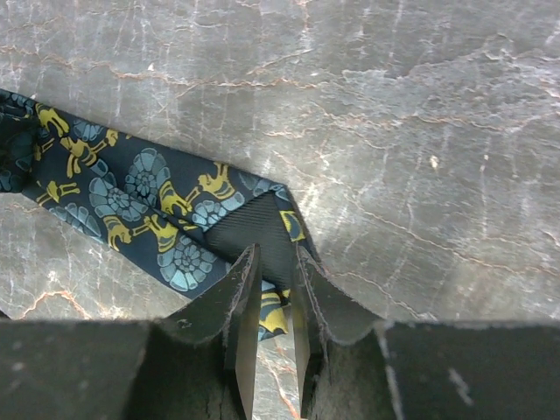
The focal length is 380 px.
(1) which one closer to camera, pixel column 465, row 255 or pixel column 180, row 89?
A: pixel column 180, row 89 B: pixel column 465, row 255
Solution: B
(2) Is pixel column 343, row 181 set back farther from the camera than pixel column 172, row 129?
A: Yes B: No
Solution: B
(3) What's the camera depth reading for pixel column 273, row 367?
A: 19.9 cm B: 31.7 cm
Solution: A
